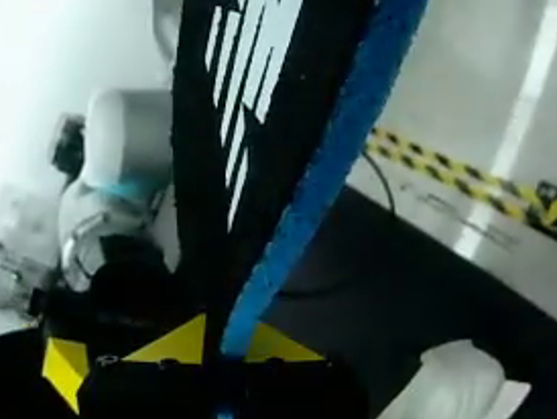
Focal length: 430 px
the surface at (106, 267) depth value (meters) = 0.285
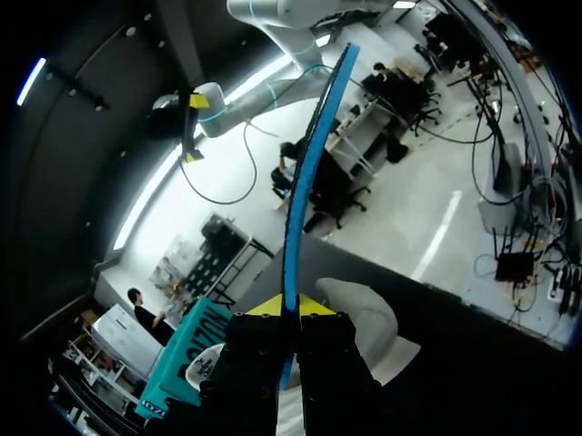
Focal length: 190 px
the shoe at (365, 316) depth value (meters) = 0.138
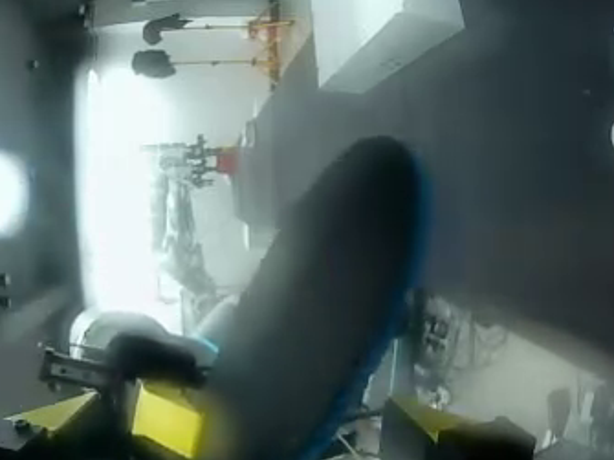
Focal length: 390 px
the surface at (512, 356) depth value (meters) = 1.303
